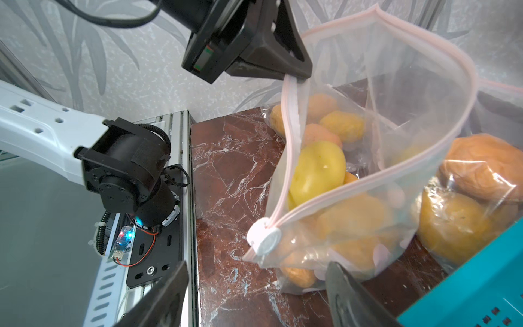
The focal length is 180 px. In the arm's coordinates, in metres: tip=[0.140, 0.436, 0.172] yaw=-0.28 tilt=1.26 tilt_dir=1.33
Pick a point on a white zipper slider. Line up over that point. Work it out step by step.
White zipper slider: at (264, 238)
Spot straight below the gripper: (272, 321)
Error right in the picture ≈ 0.002 m
Error up in the picture ≈ 0.028 m
Picture right, in the arm's axes = (cos(yaw), sin(yaw)) = (cos(-0.28), sin(-0.28)) = (0.961, -0.276)
Picture up, in the arm's axes = (-sin(yaw), cos(yaw)) = (0.276, 0.961)
Move = error right × picture right + error up × picture up = 0.002 × (0.961, -0.276) + 0.028 × (0.276, 0.961) = (0.010, 0.026) m
New position = tip + move = (0.140, 0.436) + (0.010, 0.026) = (0.150, 0.462) m
Length of the move = √(0.010² + 0.026²) = 0.028 m
Lined up already (within 0.02 m)? 0.028 ≥ 0.02, so no
